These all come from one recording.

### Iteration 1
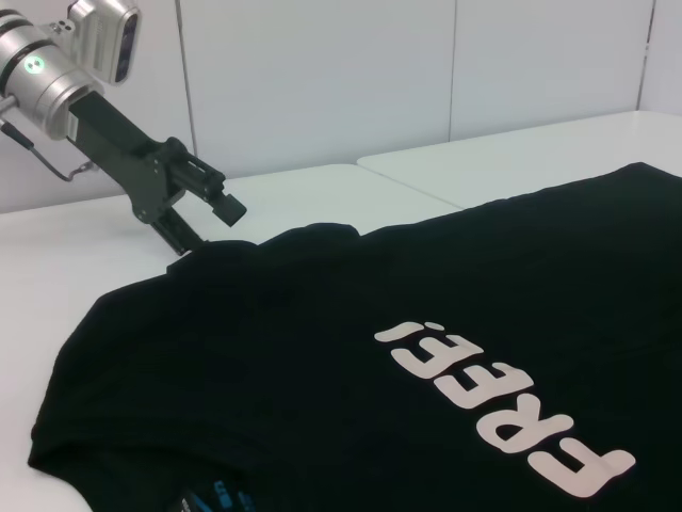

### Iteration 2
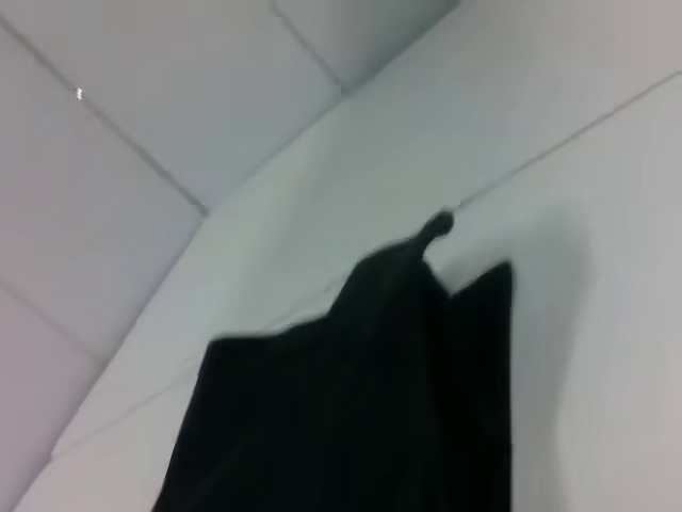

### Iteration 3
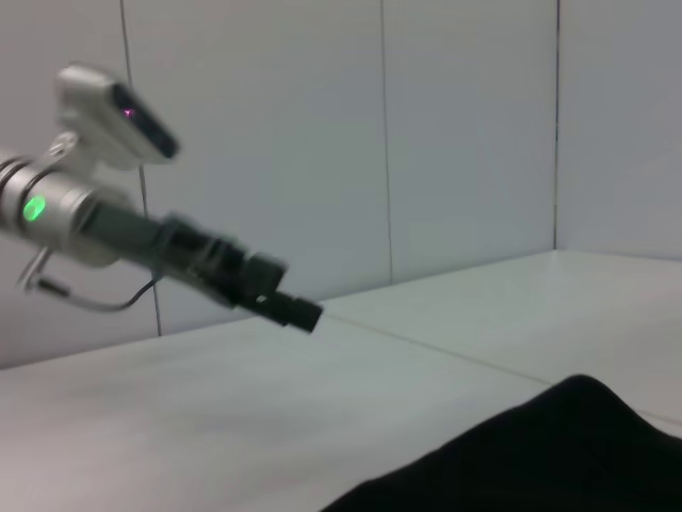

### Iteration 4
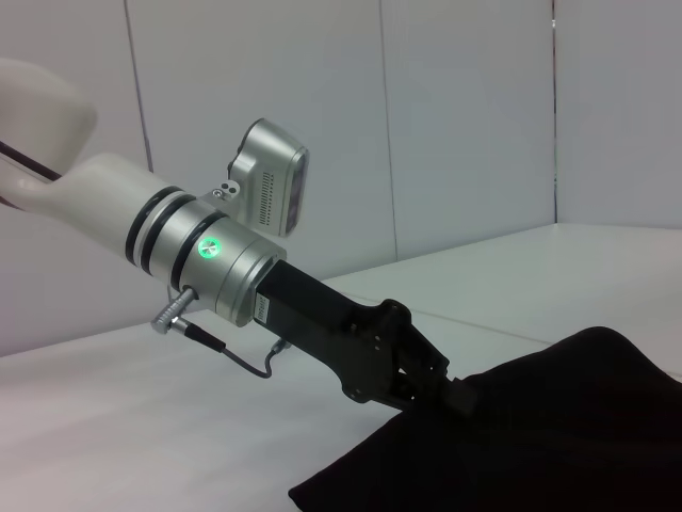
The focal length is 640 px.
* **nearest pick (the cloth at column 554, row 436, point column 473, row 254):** The cloth at column 554, row 436
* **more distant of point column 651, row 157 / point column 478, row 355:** Point column 651, row 157
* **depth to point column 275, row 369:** 0.61 metres
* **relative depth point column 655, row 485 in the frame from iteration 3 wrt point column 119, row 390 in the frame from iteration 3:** -0.25 metres
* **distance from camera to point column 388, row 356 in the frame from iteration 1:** 0.41 metres
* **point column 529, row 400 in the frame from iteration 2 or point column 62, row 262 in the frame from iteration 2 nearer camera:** Point column 529, row 400 in the frame from iteration 2
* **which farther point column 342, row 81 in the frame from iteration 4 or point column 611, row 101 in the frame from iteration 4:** Point column 611, row 101 in the frame from iteration 4
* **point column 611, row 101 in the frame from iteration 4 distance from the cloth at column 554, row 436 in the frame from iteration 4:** 0.88 metres
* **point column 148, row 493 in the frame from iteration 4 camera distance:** 0.41 metres
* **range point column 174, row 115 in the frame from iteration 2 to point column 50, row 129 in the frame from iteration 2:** 0.21 metres
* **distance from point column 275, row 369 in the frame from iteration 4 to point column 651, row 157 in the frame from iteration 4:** 0.80 metres
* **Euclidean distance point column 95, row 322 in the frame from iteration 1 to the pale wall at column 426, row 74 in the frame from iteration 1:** 0.63 metres
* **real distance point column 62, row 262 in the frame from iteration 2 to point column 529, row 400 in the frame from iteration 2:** 0.92 metres
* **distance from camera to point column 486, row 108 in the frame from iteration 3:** 1.10 metres
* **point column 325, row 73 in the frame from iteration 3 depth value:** 0.92 metres
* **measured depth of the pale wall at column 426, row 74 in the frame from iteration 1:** 0.91 metres
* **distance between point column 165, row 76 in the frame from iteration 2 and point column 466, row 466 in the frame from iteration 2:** 1.01 metres
